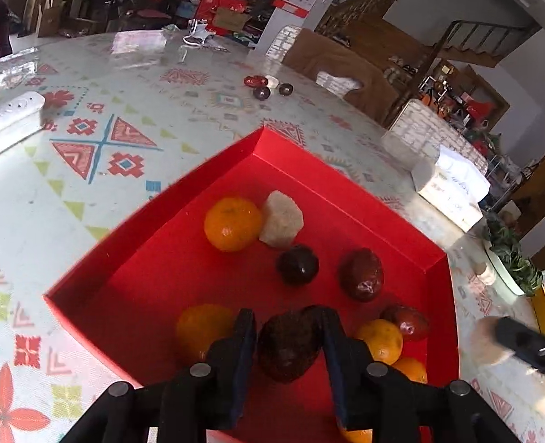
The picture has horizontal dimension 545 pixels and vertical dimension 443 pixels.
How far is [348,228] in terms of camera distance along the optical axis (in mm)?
259

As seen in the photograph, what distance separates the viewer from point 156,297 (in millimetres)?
138

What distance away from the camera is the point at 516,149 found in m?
3.217

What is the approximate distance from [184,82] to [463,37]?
5175 mm

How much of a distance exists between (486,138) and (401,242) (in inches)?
117.75

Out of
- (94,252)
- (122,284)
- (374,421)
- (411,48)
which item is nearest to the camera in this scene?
(374,421)

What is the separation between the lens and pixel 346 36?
3146 mm

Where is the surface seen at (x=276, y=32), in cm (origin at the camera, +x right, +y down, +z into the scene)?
(0.7, -179.1, 216.7)

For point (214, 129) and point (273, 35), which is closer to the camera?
point (214, 129)

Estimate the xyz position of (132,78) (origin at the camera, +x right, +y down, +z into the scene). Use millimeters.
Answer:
(-195, -201, 311)

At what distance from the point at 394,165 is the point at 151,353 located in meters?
0.501

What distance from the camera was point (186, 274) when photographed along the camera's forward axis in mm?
157

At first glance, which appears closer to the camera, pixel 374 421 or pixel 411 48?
pixel 374 421

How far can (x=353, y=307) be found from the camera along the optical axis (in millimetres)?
193

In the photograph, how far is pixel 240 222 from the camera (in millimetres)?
166

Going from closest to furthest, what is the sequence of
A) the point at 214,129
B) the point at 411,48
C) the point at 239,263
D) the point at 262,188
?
the point at 239,263
the point at 262,188
the point at 214,129
the point at 411,48

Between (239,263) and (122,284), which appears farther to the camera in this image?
(239,263)

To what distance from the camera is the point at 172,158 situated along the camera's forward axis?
23.0 centimetres

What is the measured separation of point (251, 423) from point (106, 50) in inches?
22.22

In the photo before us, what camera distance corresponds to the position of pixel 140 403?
64mm

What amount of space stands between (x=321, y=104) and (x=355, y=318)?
48.6 centimetres

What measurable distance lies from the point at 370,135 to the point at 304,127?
22.2 cm

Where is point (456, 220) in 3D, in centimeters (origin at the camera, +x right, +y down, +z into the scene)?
(33.7, -0.9, 42.8)
